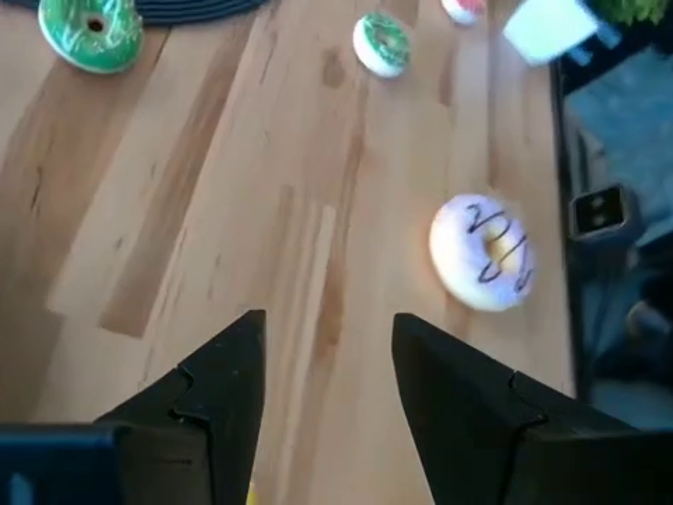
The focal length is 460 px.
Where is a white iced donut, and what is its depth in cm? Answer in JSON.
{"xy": [483, 254], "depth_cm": 30.1}
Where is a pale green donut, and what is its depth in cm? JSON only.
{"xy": [93, 32], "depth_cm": 22.7}
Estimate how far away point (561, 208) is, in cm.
42.1
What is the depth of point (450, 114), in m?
0.39
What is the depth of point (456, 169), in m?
0.37
